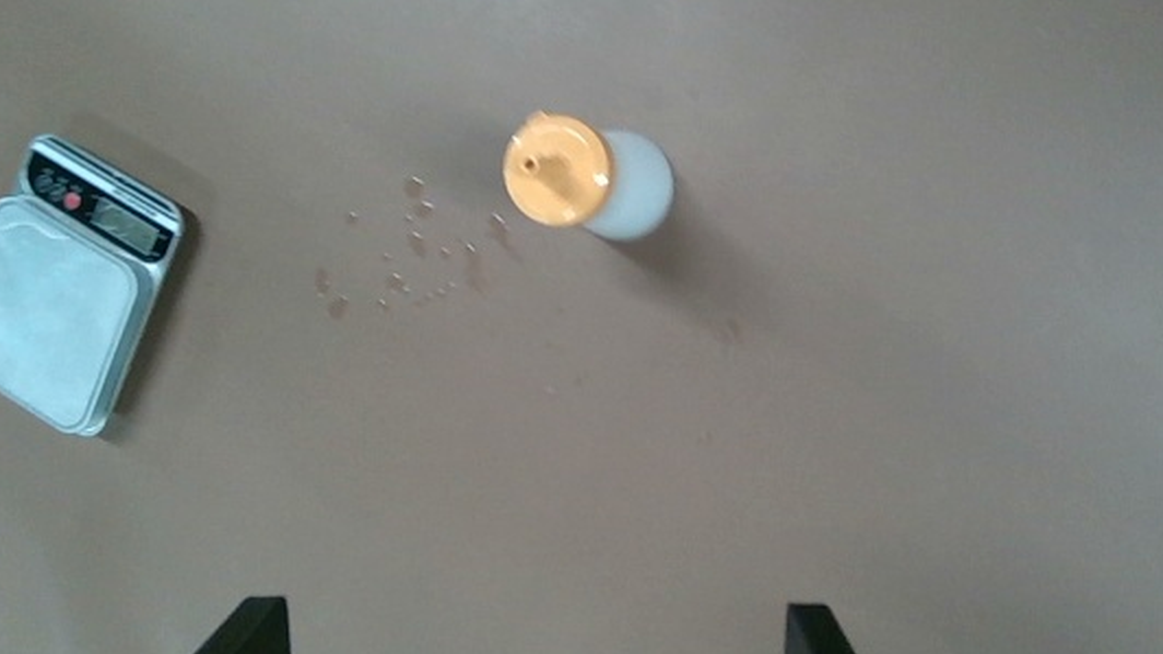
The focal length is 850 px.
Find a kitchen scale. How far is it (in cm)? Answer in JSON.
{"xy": [77, 248], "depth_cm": 62.9}
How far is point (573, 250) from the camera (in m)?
0.582
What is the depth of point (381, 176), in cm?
60.8
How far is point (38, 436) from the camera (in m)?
0.696
